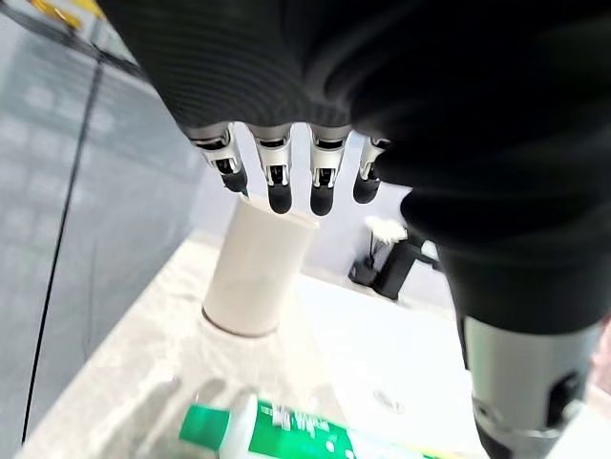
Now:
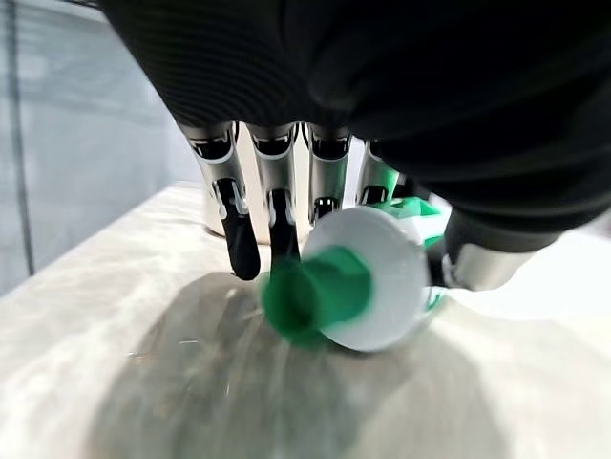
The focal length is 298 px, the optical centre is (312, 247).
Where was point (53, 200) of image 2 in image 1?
[88, 222]
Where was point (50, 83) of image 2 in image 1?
[112, 135]
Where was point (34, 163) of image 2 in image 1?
[82, 191]
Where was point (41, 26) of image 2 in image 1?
[116, 92]
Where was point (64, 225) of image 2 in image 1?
[91, 243]
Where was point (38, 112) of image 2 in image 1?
[96, 154]
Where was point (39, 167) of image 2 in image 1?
[85, 195]
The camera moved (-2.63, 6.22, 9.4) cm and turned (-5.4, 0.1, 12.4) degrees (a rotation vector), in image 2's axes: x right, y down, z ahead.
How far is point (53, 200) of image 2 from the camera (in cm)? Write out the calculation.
Same point in image 1: (88, 222)
Lens distortion: small
Without the rotation = (88, 222) rotated by (5.4, -0.1, -12.4) degrees = (83, 243)
Shift in y = 243 - 200 = 43 px
Pixels from centre = 243 - 247 = -4 px
Depth = (focal length * move down - pixels from centre * move ahead) / shift = (298 * 6.22 - (-4) * 9.4) / 43 = (1853.56 - (-37.6)) / 43 = 1891.16 / 43 = 44.0 cm
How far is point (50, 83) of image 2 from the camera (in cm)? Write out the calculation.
Same point in image 1: (112, 135)
Lens distortion: small
Without the rotation = (112, 135) rotated by (5.4, -0.1, -12.4) degrees = (81, 150)
Shift in y = 150 - 83 = 67 px
Pixels from centre = 150 - 247 = -97 px
Depth = (focal length * move down - pixels from centre * move ahead) / shift = (298 * 6.22 - (-97) * 9.4) / 67 = (1853.56 - (-911.8)) / 67 = 2765.36 / 67 = 41.3 cm
